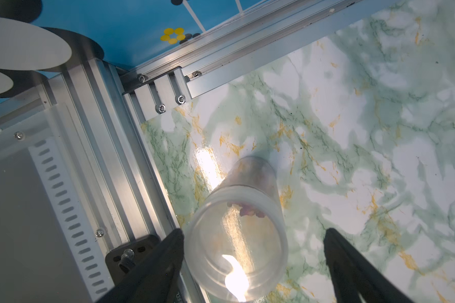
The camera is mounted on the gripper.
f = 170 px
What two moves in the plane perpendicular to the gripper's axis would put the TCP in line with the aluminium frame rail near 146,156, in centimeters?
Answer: left by 14 centimeters / down by 3 centimeters
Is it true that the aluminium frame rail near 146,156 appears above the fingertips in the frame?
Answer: yes
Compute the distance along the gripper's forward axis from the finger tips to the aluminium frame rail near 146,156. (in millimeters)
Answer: 128 millimeters
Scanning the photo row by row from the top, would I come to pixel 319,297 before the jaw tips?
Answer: no
